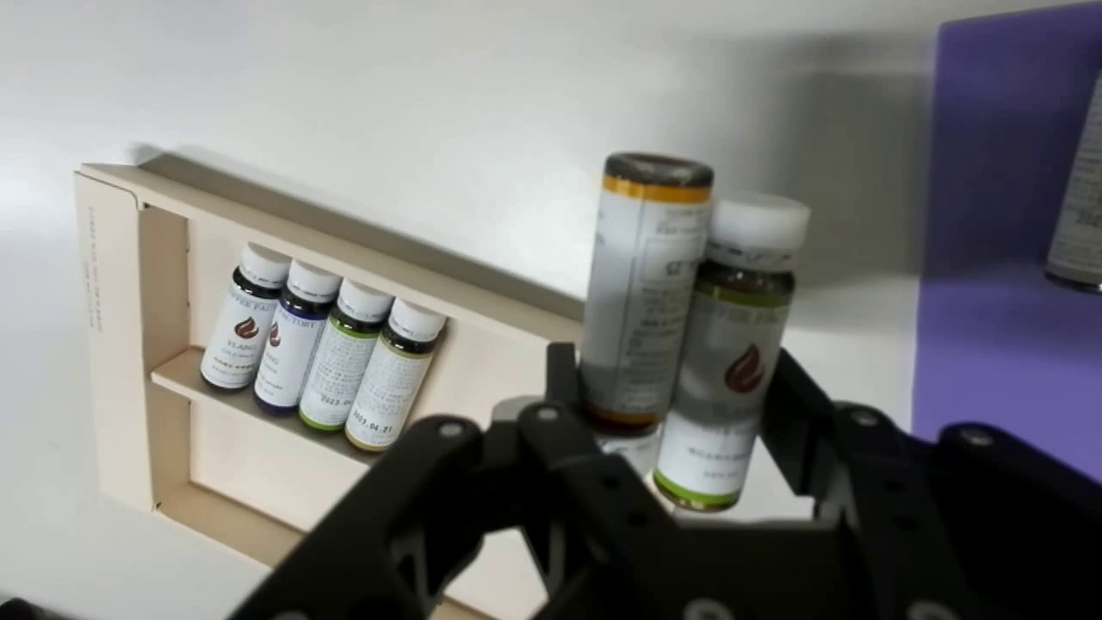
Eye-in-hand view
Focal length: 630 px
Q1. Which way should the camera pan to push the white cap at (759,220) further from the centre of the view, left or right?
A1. left

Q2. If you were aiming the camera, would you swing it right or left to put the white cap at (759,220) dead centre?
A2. right

